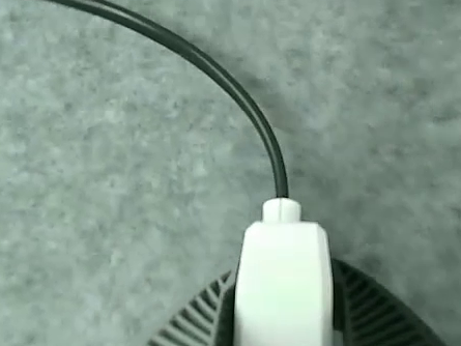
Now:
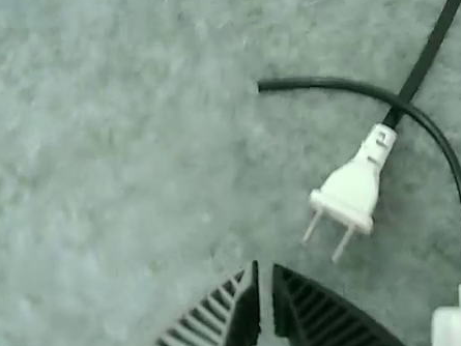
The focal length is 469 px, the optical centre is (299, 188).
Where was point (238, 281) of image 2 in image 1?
on the gripper
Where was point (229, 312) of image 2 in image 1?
on the gripper
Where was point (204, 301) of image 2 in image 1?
on the gripper
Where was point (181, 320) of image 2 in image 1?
on the gripper
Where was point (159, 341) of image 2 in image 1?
on the gripper
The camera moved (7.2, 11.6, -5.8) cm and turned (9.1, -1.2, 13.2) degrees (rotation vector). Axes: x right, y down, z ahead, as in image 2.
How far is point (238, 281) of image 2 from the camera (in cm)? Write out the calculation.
In image 1: it moves with the camera, so can't triangulate
Depth by eye: about 11.5 cm
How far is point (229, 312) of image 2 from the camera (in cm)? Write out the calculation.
In image 1: it moves with the camera, so can't triangulate
Depth by eye: about 10.2 cm
